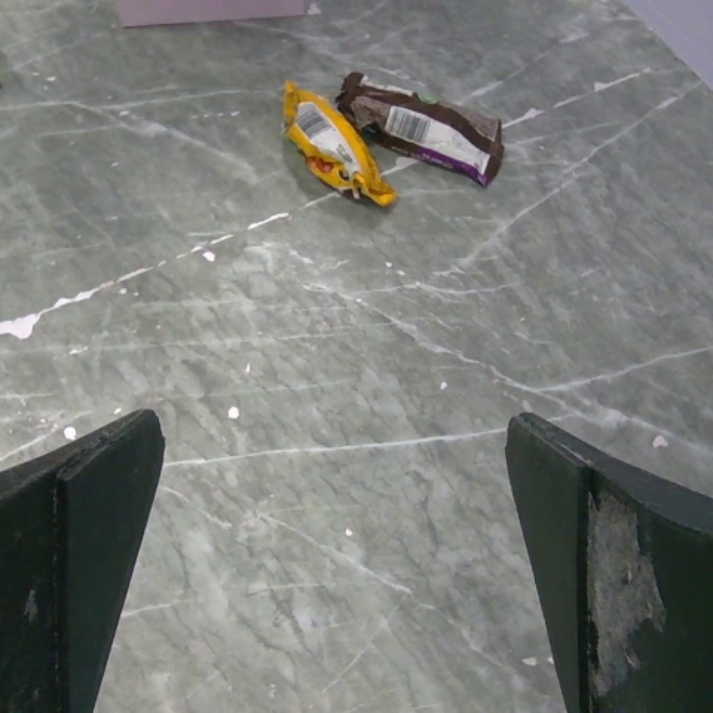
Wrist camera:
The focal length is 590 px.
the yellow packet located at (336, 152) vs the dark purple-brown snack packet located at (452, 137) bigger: The dark purple-brown snack packet
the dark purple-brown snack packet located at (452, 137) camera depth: 42.5 cm
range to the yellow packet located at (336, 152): 38.9 cm
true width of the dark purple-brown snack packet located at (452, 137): 4.2 cm
